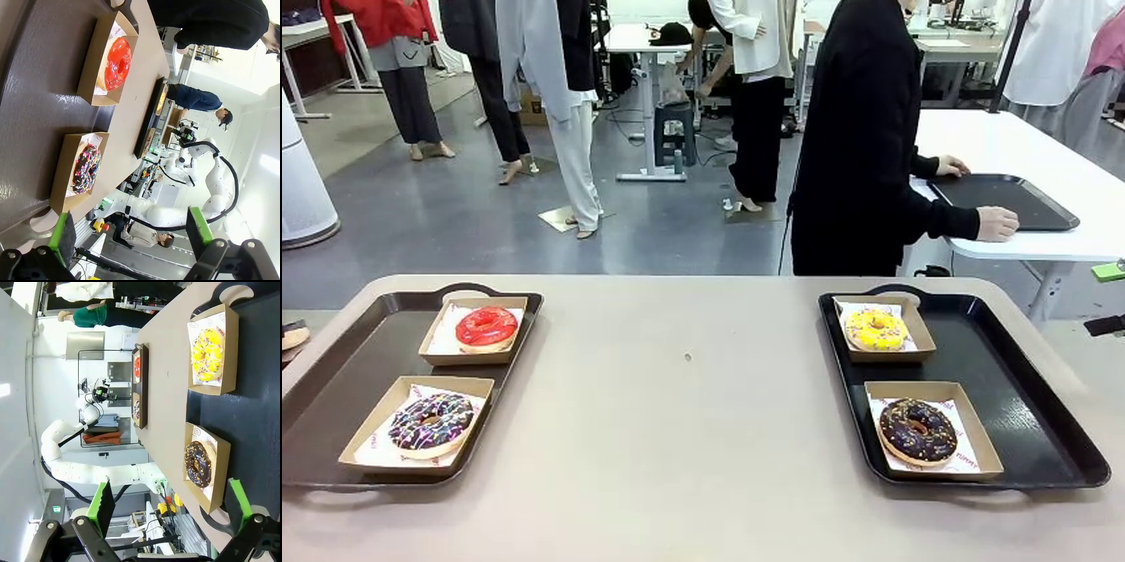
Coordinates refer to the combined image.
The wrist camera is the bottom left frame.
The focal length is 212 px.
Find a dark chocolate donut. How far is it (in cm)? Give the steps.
Position in the image: (198, 462)
Edges: (196, 441), (200, 487)
Span in the image = √((200 − 196)² + (487 − 441)²) = 46 px
Actual span ≈ 9.0 cm
Depth = focal length × actual span / span in the image = 212 × 9.0 / 46 = 41.5 cm
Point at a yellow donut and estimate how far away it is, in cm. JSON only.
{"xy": [206, 354], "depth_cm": 33.4}
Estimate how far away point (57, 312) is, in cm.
366.5
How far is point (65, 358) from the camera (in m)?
3.866
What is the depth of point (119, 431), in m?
4.418
